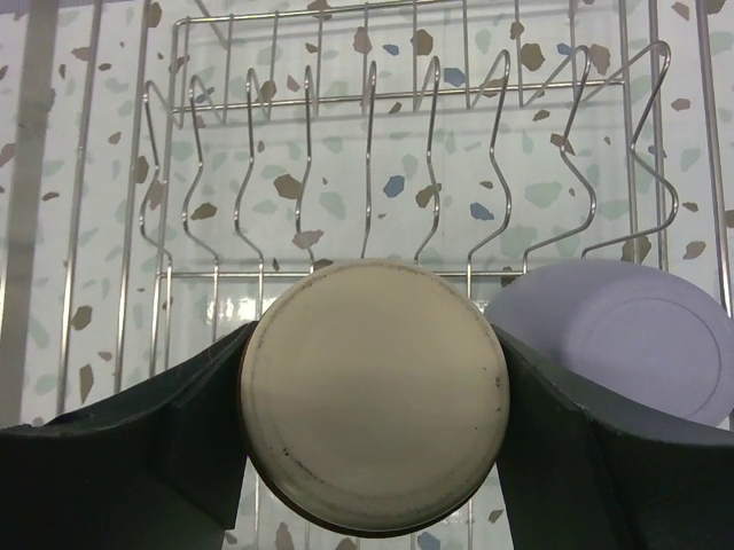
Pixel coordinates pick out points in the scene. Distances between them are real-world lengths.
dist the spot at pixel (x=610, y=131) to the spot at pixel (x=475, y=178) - 85 mm
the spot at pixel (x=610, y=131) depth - 271 mm
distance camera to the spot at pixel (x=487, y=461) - 105 mm
